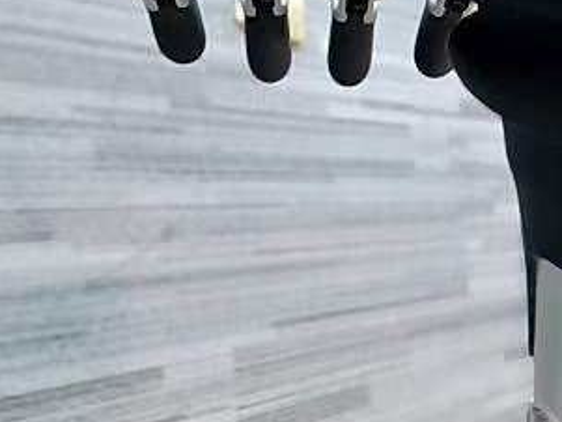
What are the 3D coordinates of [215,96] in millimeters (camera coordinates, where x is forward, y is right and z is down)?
(727, -80, -142)

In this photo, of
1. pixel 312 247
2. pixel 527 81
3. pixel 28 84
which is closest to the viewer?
pixel 527 81

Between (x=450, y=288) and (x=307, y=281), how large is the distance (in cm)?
28.5

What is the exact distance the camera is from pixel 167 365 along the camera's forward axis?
654 mm

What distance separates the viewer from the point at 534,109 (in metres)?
0.053

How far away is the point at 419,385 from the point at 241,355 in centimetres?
30.7

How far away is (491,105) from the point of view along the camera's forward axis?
61mm

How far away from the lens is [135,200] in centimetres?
65.3

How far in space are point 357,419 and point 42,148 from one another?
20.46 inches

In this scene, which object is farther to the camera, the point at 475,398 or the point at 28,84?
the point at 475,398

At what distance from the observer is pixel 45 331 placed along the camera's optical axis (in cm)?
58.7

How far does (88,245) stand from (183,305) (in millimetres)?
126

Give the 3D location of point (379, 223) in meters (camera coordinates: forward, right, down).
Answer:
(0.861, 0.146, 0.018)

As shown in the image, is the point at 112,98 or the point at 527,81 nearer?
the point at 527,81

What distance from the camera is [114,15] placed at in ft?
2.165

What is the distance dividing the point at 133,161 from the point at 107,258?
0.109 m

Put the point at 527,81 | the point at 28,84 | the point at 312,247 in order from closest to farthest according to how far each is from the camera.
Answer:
1. the point at 527,81
2. the point at 28,84
3. the point at 312,247

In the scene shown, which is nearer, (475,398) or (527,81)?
(527,81)

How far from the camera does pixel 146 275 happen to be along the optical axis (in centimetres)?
65.2

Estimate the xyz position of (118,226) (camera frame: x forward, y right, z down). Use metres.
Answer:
(0.638, -0.172, 0.016)

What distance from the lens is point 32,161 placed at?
59.5 centimetres

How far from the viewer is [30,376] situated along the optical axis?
1.891 ft

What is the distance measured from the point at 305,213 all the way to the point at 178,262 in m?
0.194
